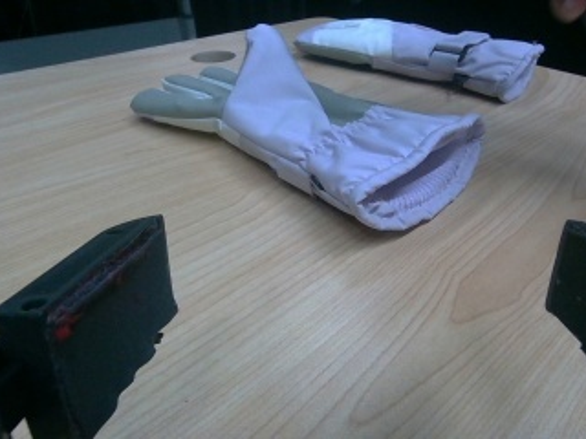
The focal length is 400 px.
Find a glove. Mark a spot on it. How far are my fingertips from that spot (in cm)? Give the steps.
Where the fingertips would meet: at (358, 242), depth: about 11.2 cm
Glove: at (486, 64), depth: about 33.8 cm
Forward = object depth - fingertip depth = 33.8 - 11.2 = 22.6 cm
Right of the fingertips: about 13.1 cm
Down from the fingertips: about -13.9 cm
Straight-line distance = sqrt(forward^2 + right^2 + down^2) = sqrt(22.6^2 + 13.1^2 + (-13.9)^2) = 29.6 cm
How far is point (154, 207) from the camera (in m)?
0.22
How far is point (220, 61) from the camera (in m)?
0.44
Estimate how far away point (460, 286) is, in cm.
17.4
